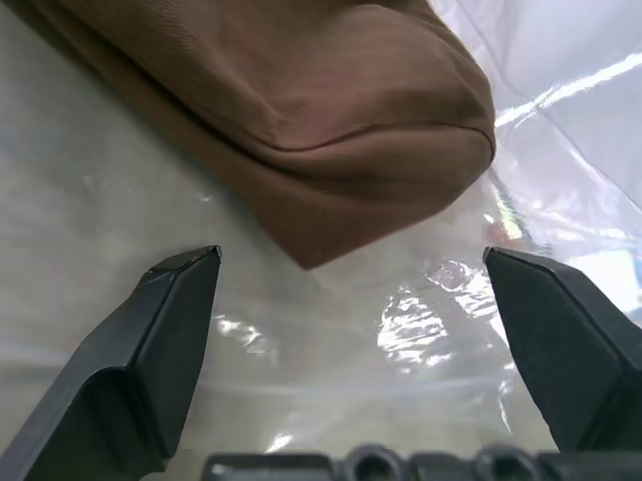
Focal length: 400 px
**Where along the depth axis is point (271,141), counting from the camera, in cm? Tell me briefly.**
Along the camera's viewing axis, point (271,141) is 9.4 cm out.

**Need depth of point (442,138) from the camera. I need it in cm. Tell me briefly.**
The camera sees point (442,138) at a depth of 11.8 cm.

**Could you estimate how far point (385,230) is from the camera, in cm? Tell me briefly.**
Point (385,230) has a depth from the camera of 12.0 cm.

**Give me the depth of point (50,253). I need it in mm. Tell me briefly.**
Measured from the camera, point (50,253) is 88 mm away.

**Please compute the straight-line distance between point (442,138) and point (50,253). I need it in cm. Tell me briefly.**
In the real scene, point (442,138) and point (50,253) are separated by 10.7 cm, point to point.

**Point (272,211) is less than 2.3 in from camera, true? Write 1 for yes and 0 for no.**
0

